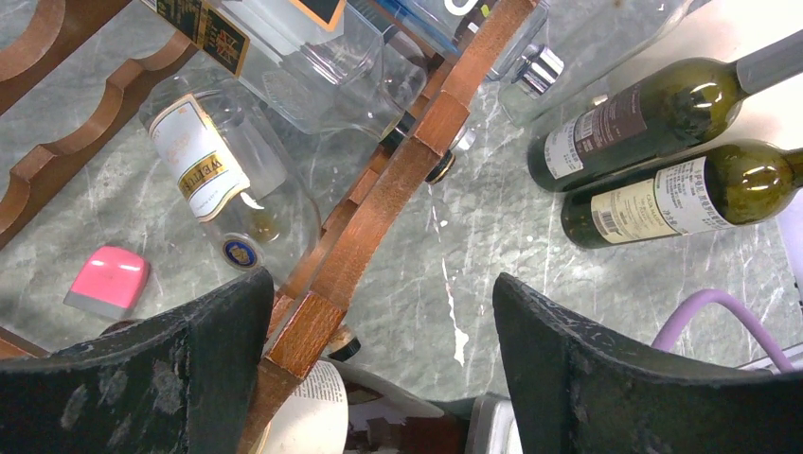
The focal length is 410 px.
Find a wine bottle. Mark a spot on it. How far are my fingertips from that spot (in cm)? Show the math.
Where the fingertips would meet: at (383, 277), depth: about 14.9 cm
Wine bottle: at (670, 113), depth: about 32.9 cm
Ahead = object depth - fingertip depth = 32.9 - 14.9 = 18.0 cm
Right of the fingertips: about 22.6 cm
Down from the fingertips: about -11.2 cm
Total distance = sqrt(ahead^2 + right^2 + down^2) = sqrt(18.0^2 + 22.6^2 + (-11.2)^2) = 31.0 cm
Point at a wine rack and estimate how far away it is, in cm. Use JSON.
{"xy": [313, 297], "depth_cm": 13.7}
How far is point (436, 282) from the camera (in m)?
0.434
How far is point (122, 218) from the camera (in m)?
0.345
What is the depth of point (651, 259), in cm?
54.3
